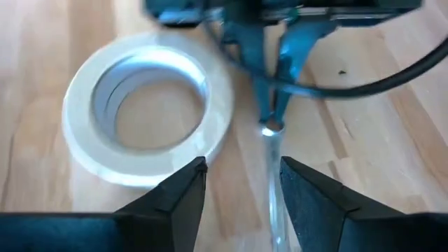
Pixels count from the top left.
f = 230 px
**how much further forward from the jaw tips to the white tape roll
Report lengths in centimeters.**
8.1 cm.

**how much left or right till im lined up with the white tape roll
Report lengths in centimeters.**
9.9 cm left.

